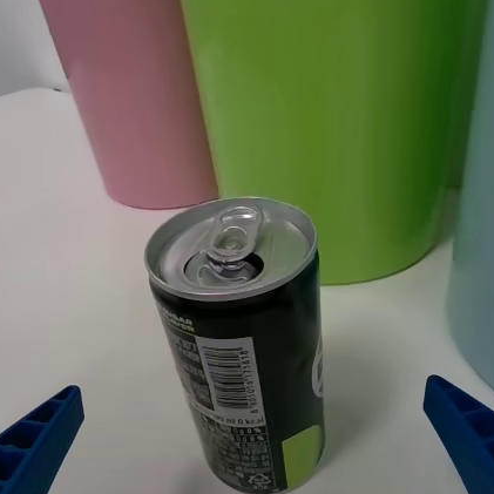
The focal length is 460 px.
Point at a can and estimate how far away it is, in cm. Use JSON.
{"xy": [238, 305], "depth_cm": 12.0}
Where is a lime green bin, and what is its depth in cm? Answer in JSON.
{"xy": [343, 58], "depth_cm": 20.1}
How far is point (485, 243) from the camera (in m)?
0.186
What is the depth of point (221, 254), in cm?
13.4
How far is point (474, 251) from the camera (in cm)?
19.6
